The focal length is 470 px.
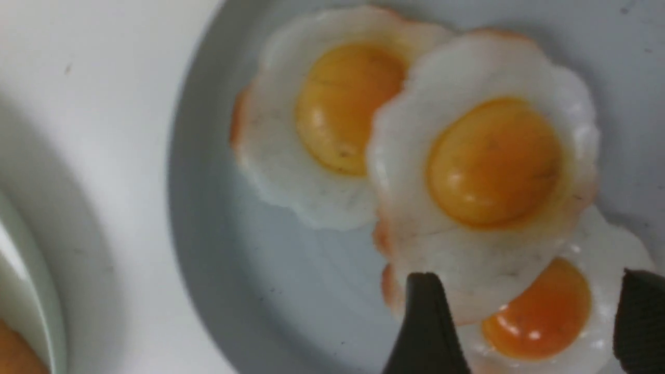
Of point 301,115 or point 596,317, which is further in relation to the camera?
point 596,317

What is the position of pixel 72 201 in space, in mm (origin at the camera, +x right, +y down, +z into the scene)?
(-95, 2, 167)

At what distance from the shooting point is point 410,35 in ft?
0.49

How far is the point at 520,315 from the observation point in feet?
0.53

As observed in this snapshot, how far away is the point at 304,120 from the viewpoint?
15.0 centimetres

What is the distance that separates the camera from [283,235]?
0.17 metres

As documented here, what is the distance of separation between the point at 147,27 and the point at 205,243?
0.245 feet

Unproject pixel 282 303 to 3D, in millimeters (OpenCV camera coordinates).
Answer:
(-22, 40, 172)

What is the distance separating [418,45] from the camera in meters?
0.15

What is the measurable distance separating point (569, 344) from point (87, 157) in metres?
0.18

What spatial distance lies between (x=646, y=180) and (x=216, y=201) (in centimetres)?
14.8

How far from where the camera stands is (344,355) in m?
0.18

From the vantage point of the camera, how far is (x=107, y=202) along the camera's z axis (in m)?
0.17

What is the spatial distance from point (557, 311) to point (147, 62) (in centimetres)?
16.2

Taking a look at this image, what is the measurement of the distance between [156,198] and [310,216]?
5.6cm

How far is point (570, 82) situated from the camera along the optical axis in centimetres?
15.0

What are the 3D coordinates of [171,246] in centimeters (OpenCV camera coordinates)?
(-6.2, 1.9, 17.1)

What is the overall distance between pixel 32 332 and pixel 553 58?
0.21m

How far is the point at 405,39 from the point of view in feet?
0.49

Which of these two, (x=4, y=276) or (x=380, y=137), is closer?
(x=380, y=137)
